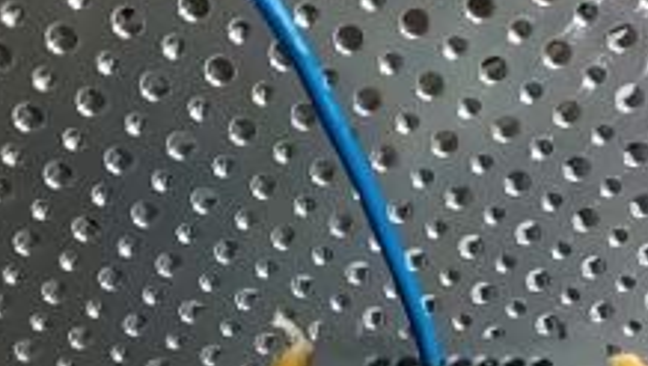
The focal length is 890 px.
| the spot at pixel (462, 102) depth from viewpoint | 283mm |
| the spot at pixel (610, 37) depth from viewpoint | 271mm |
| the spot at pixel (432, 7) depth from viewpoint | 266mm |
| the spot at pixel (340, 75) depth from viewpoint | 277mm |
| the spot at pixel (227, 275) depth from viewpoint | 312mm |
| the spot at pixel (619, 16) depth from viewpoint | 264mm |
